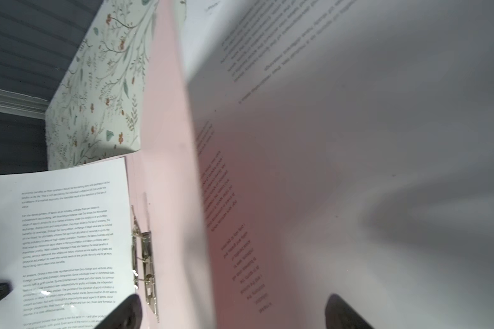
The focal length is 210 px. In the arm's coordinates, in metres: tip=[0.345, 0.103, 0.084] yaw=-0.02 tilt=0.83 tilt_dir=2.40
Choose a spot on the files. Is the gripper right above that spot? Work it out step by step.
Files: at (66, 243)
Where the gripper would land: (298, 263)
Error right in the picture ≈ -0.338 m
Error up in the picture ≈ -0.021 m (as if seen from straight overhead; perspective puts the point's pixel above the landing spot)
Picture right, in the arm's axes = (cos(yaw), sin(yaw)) = (cos(-0.02), sin(-0.02)) = (1.000, -0.020)
Picture up, in the arm's axes = (-sin(yaw), cos(yaw)) = (0.020, 1.000)
Move = error right * picture right + error up * picture up = -0.338 * (1.000, -0.020) + (-0.021) * (0.020, 1.000) = (-0.338, -0.014) m
Goal = tip + move = (0.345, 0.103) + (-0.338, -0.014) = (0.007, 0.089) m
Distance to move = sqrt((-0.338)^2 + (-0.014)^2) = 0.338 m
Lined up (within 0.02 m)? 0.338 >= 0.02, so no
